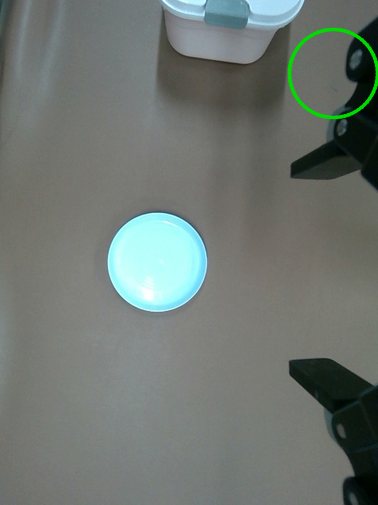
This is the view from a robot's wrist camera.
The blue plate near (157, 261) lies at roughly 0.59 m from the camera.
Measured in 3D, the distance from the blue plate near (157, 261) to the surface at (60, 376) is 0.29 m.
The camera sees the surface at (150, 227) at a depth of 0.59 m.
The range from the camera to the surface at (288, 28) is 0.61 m.
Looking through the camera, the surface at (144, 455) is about 0.59 m away.
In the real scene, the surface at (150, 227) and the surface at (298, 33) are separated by 0.50 m, point to point.
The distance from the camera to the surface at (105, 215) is 0.59 m.
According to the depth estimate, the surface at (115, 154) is 0.59 m from the camera.
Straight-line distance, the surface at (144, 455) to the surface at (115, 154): 0.59 m.
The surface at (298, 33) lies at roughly 0.62 m from the camera.
